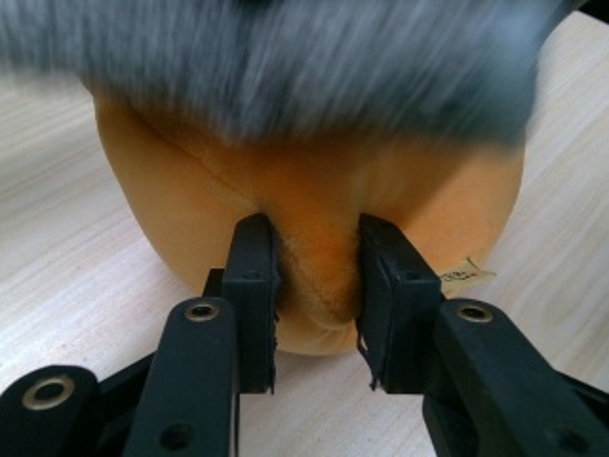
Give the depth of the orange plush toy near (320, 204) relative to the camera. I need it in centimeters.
It's about 9.3 centimeters away.

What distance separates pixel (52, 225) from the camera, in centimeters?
17.7 centimeters from the camera.

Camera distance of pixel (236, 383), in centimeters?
Its depth is about 6.4 centimeters.

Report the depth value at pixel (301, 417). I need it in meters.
0.150 meters or so.

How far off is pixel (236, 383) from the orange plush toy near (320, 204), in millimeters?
Estimated: 44 millimeters.

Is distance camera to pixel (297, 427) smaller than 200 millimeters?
yes

